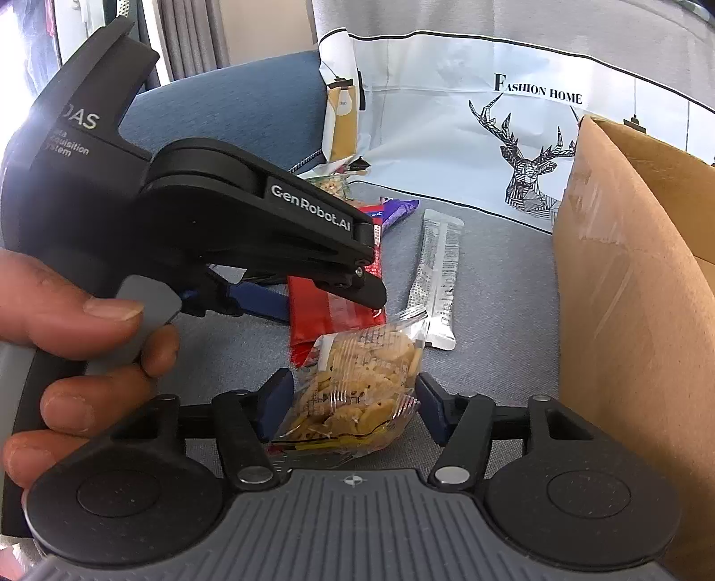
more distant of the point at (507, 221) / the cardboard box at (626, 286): the point at (507, 221)
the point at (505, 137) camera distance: 370 millimetres
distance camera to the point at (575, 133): 331 millimetres
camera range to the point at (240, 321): 238 millimetres
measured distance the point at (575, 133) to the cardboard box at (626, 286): 348 millimetres
